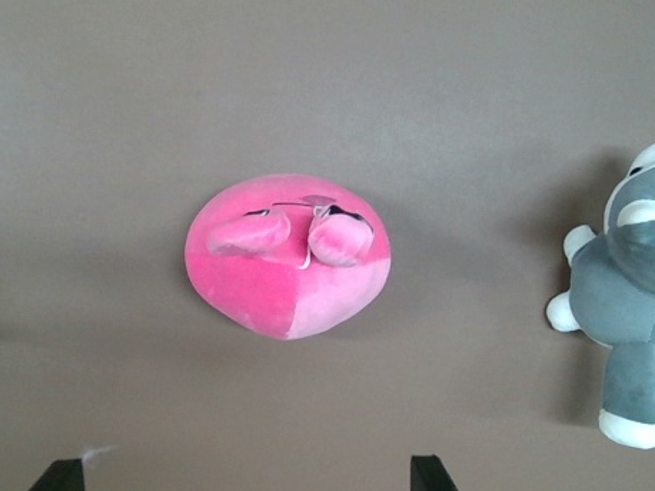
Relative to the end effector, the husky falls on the right.
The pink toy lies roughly 28.1cm from the fingertips.
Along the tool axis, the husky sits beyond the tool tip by 29.1cm.
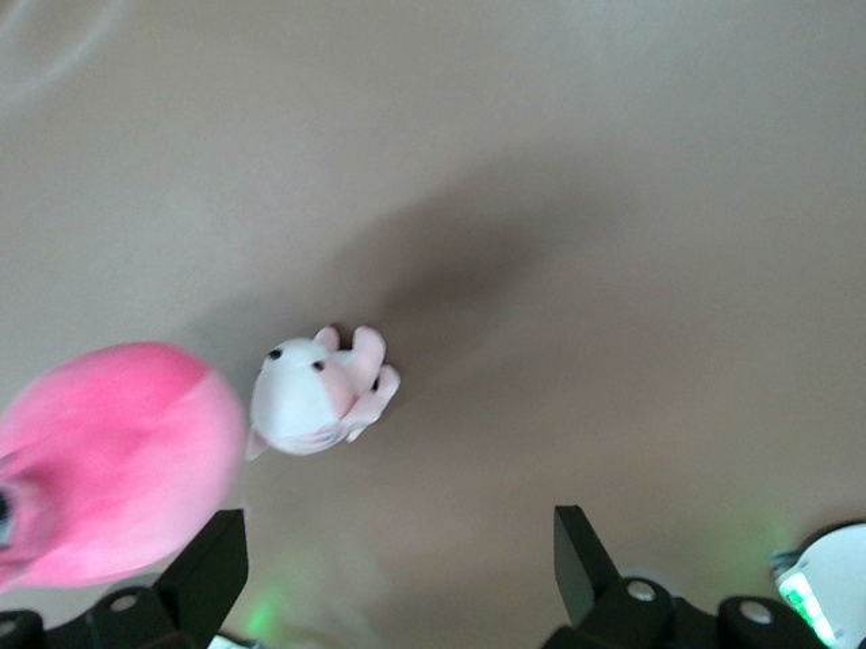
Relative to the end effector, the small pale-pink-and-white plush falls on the left.
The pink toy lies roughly 26.5cm from the fingertips.
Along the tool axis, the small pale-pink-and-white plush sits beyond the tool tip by 33.3cm.
